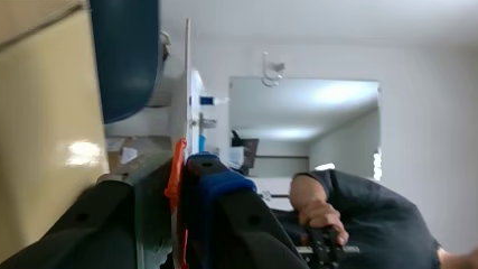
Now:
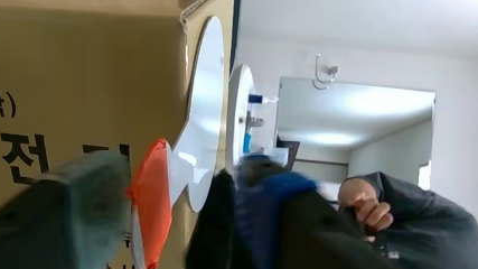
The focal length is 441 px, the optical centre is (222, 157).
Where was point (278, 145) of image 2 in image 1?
[234, 144]
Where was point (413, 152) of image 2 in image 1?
[366, 141]
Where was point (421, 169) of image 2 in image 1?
[375, 156]
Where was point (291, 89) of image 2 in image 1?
[242, 87]
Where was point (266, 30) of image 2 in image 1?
[212, 32]
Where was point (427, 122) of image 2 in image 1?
[374, 112]
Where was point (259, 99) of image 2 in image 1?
[210, 100]
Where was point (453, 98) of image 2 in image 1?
[397, 86]
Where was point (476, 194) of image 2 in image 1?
[425, 176]
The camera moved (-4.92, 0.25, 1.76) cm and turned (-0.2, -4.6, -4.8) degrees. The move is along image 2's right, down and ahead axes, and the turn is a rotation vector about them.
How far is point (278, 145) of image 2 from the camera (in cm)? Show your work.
Same point in image 1: (234, 144)
Lens distortion: small
With the camera's turn undone = (234, 144) rotated by (0.2, 4.6, 4.8) degrees = (271, 145)
Shift in x = 271 − 278 = -7 px, too small to triangulate
Depth by eye ≈ 300.5 cm
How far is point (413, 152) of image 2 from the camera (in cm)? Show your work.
Same point in image 1: (366, 141)
Lens distortion: small
With the camera's turn undone = (366, 141) rotated by (0.2, 4.6, 4.8) degrees = (407, 153)
Shift in x = 407 − 413 = -6 px, too small to triangulate
Depth by eye ≈ 277.7 cm
